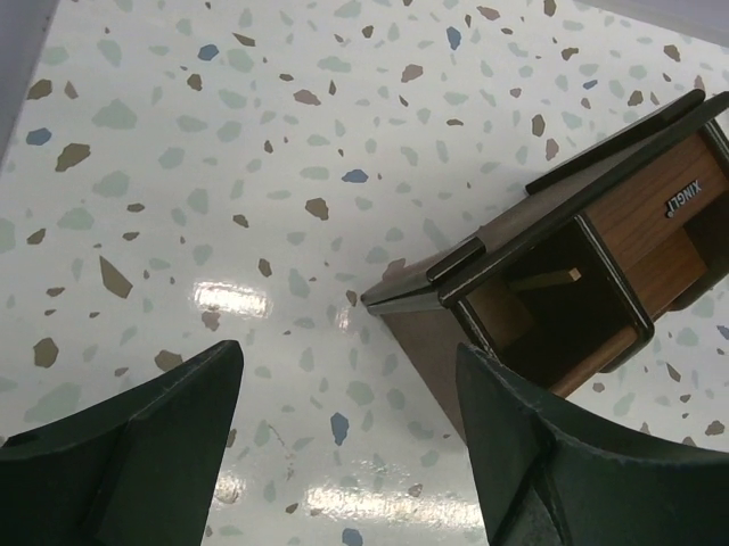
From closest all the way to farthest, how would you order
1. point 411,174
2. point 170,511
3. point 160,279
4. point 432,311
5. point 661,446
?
point 661,446 < point 170,511 < point 432,311 < point 160,279 < point 411,174

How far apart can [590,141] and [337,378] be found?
0.294m

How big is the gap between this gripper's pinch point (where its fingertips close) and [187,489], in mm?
63

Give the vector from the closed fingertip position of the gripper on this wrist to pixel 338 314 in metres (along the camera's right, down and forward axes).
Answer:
(-0.016, 0.003, 0.172)

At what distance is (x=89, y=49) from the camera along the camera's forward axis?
12.49 inches

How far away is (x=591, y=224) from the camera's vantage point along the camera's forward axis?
21.2 centimetres

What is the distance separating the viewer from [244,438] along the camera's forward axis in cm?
29.7

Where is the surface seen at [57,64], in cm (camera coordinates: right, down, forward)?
(-22.3, -15.1, 31.2)

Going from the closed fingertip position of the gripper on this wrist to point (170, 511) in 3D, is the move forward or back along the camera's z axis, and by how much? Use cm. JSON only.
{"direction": "back", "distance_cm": 5.5}

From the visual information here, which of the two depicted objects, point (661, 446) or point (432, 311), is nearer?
point (661, 446)

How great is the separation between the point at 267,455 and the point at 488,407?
0.230 metres

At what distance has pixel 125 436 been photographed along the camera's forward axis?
7.6 centimetres

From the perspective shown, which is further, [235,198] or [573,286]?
[235,198]

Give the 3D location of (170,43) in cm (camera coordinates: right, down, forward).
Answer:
(-15.1, -17.4, 32.8)

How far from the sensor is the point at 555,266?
9.46 inches

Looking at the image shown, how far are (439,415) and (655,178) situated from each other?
205 mm

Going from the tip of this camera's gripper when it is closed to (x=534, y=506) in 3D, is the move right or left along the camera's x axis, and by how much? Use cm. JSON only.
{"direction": "right", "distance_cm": 3.8}

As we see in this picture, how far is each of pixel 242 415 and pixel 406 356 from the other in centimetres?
12.1

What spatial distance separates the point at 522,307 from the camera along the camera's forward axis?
0.297 meters

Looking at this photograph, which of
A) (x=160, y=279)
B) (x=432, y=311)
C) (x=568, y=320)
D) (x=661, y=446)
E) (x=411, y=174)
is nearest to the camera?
(x=661, y=446)

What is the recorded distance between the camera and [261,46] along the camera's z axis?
13.43 inches

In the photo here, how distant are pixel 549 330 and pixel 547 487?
0.215m

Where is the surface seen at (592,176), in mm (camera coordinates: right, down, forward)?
(111, -50, 221)

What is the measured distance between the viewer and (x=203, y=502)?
0.113 m

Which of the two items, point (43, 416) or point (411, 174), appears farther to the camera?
point (411, 174)

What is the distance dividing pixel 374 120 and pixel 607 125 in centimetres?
21.0

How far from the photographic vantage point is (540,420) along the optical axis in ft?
0.270
